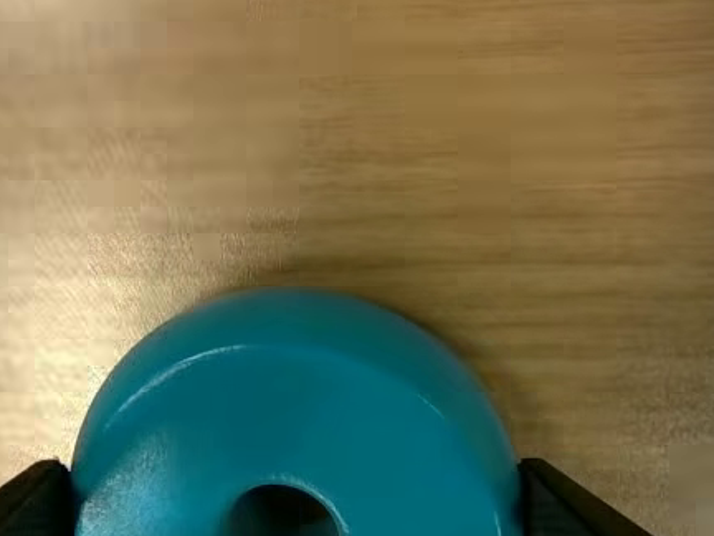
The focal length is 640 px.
Operator: Let me check the distance from the spot at [595, 100] to the spot at [422, 502].
(A) 6 cm
(B) 3 cm
Robot: A
Operator: Let me check the distance from the spot at [458, 5] to the spot at [354, 263]. [cm] Roughly is fine.
Robot: 4 cm
Operator: Let me check the distance from the spot at [670, 80] to the spot at [582, 273]. [cm] Roughly is fine.
Robot: 3 cm
Operator: Please tell me the depth of the spot at [595, 100] as seen from the camera.
(A) 9 cm
(B) 4 cm
(C) 3 cm
(D) 6 cm
Robot: A
Operator: If I'm looking through this camera, how far away is the spot at [670, 80]?
(A) 9 cm
(B) 19 cm
(C) 40 cm
(D) 85 cm
Robot: A
Operator: depth from camera for the spot at [523, 210]
(A) 7 cm
(B) 10 cm
Robot: B
